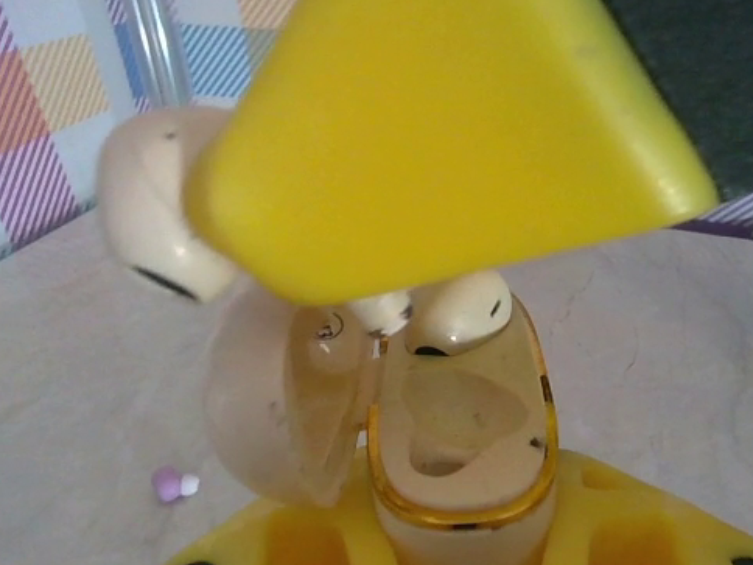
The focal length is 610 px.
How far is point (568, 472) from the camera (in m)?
0.077
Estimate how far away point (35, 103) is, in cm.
62.9
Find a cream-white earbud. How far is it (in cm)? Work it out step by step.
Pixel: (148, 156)
Opposite edges: (162, 111), (169, 288)
Apparent size = √((169 − 162)² + (288 − 111)²) = 177 px
Actual size ≈ 1.5 cm
Depth = focal length × actual size ÷ apparent size = 610 × 1.5 ÷ 177 = 5.2 cm
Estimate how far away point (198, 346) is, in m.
0.474
